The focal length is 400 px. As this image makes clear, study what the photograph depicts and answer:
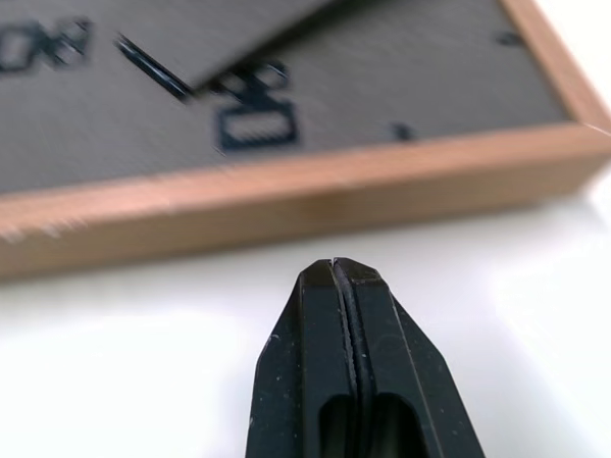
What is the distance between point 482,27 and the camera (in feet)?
0.472

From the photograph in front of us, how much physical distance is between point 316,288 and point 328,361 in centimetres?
1.7

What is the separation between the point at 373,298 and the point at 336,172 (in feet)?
0.155

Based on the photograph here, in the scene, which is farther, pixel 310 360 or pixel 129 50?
pixel 129 50

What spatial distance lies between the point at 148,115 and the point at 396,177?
0.080 m

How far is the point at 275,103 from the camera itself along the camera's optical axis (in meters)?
0.129

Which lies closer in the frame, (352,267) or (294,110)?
(352,267)

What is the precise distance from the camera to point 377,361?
61 millimetres

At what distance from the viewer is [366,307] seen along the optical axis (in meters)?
0.070

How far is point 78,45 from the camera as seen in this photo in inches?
5.62

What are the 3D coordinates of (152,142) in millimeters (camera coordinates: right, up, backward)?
(-47, 27, -122)

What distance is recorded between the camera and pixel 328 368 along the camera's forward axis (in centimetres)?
6.0

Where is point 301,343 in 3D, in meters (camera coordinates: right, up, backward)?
(-0.001, -0.018, -0.064)

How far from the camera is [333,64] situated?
0.137 m

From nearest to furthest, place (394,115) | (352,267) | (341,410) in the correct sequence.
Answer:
(341,410)
(352,267)
(394,115)

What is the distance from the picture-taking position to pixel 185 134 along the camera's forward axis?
12.3cm

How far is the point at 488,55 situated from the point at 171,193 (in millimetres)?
114

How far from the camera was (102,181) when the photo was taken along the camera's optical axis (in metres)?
0.114

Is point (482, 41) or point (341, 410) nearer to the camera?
point (341, 410)

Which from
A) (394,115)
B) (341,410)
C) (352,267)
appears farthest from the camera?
(394,115)

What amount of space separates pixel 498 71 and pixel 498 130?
1.08 inches

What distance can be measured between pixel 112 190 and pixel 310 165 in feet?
0.180

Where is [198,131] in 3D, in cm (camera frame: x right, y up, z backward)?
(-3.3, 3.0, -12.4)
